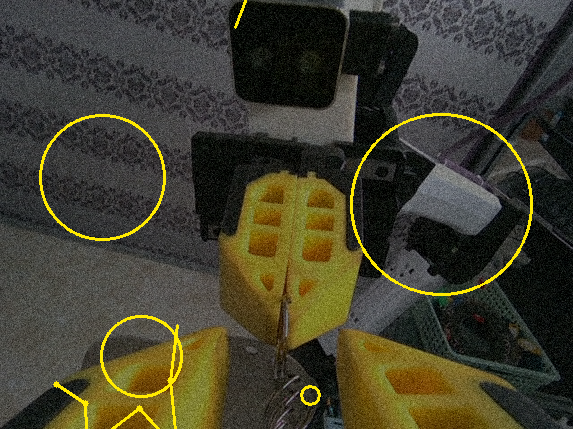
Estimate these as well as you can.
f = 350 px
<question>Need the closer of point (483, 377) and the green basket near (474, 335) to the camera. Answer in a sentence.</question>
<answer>Point (483, 377) and the green basket near (474, 335) differ in depth, and the closer of them is point (483, 377).</answer>
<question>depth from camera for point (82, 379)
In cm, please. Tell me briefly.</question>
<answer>Along the camera's viewing axis, point (82, 379) is 6.5 cm out.</answer>
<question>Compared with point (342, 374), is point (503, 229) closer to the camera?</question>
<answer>no</answer>
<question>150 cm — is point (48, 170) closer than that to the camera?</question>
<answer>yes</answer>
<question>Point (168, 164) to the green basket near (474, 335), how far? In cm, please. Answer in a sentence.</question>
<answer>The estimated distance from the green basket near (474, 335) to point (168, 164) is 77.4 cm.</answer>
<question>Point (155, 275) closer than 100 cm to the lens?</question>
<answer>yes</answer>
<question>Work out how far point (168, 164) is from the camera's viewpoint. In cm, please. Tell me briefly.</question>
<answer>Point (168, 164) sits 71.8 cm from the camera.</answer>
